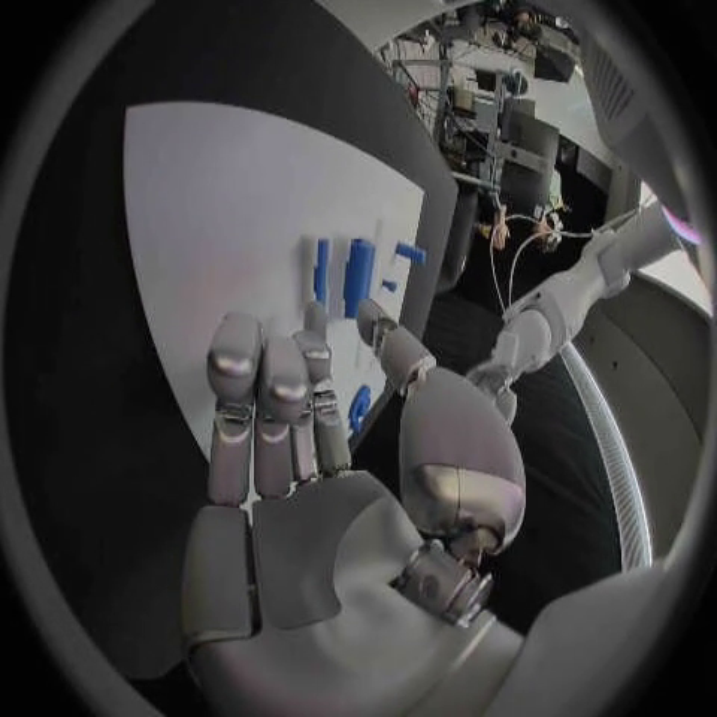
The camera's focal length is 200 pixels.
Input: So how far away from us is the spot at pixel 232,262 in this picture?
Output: About 0.100 m.
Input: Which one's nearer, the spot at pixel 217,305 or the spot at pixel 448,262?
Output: The spot at pixel 217,305.
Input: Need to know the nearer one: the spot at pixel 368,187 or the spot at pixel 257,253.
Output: The spot at pixel 257,253.
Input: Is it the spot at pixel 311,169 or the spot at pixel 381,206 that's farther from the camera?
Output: The spot at pixel 381,206.
